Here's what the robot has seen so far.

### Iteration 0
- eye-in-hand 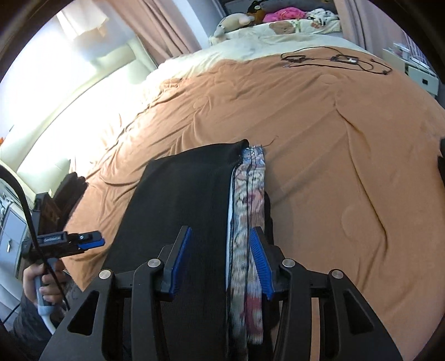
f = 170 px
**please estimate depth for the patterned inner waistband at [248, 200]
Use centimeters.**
18.7 centimeters

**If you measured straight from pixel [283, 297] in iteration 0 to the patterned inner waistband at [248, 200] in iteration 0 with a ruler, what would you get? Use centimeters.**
12.8 centimeters


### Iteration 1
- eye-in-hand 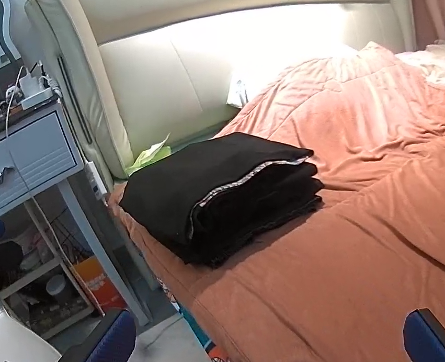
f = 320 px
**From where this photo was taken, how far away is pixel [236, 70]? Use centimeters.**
108.6 centimeters

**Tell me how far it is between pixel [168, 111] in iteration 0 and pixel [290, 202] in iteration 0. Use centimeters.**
56.8 centimeters

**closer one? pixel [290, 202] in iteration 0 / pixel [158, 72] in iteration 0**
pixel [290, 202] in iteration 0

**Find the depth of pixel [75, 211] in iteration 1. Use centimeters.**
80.5 centimeters

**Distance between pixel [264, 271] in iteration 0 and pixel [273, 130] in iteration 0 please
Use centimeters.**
28.0 centimeters

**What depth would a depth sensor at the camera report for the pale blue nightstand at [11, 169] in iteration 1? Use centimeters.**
63.9 centimeters

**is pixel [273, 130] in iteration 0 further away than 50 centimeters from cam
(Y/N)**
N

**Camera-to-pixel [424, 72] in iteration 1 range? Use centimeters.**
98.1 centimeters

